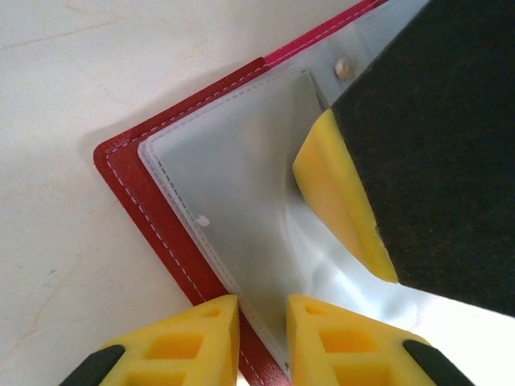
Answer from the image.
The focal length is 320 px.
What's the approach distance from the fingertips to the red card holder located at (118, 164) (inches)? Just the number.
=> 0.5
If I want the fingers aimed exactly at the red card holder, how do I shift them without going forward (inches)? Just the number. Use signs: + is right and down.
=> [-1.6, -1.6]
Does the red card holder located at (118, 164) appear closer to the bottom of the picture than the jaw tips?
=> no
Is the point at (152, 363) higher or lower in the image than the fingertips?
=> lower
